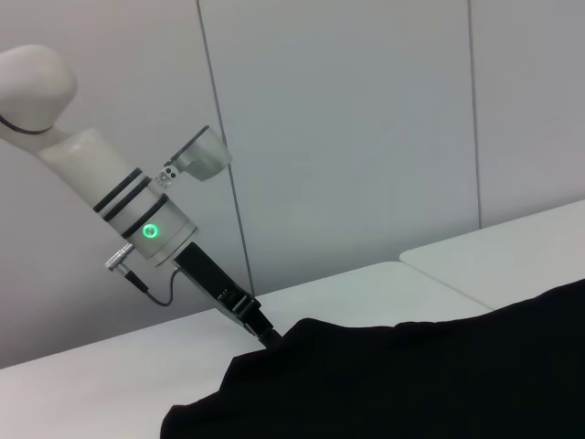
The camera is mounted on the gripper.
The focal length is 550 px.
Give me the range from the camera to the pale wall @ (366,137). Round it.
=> 83 cm
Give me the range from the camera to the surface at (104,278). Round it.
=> 79 cm
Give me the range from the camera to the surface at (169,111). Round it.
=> 75 cm
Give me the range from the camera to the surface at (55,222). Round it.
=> 75 cm
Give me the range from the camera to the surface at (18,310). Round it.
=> 77 cm
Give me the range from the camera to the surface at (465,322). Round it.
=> 60 cm
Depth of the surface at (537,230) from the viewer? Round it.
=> 85 cm
